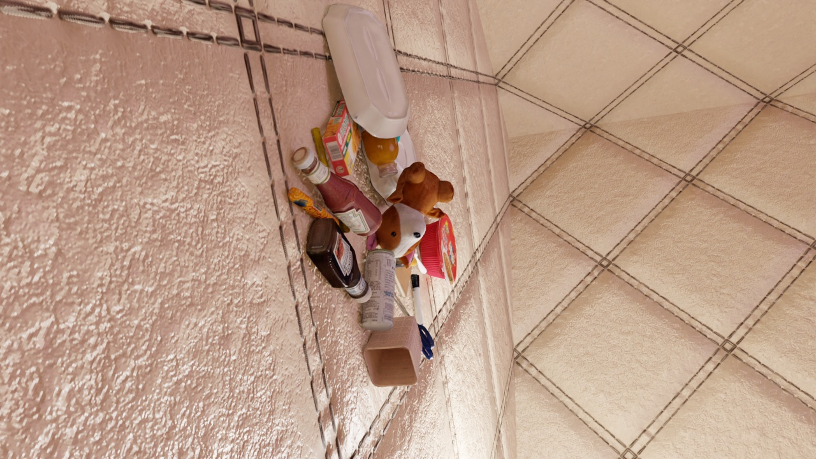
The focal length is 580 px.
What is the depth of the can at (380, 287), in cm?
109.4
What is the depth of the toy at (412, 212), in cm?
115.3
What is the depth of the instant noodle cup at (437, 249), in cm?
154.8
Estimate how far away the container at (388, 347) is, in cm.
111.1
